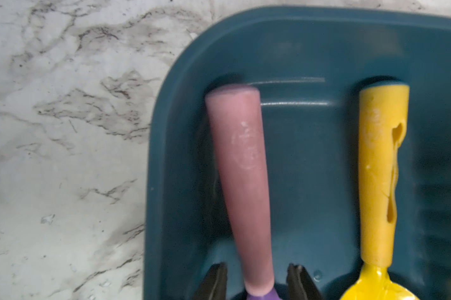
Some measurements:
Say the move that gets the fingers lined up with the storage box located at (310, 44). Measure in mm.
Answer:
right 25 mm, up 87 mm
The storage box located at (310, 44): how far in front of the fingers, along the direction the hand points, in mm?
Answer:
45 mm
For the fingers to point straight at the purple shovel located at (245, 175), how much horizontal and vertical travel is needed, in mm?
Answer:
left 5 mm, up 38 mm
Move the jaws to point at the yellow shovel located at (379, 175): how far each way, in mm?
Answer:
right 71 mm, up 24 mm
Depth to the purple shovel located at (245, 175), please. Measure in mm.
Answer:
94 mm
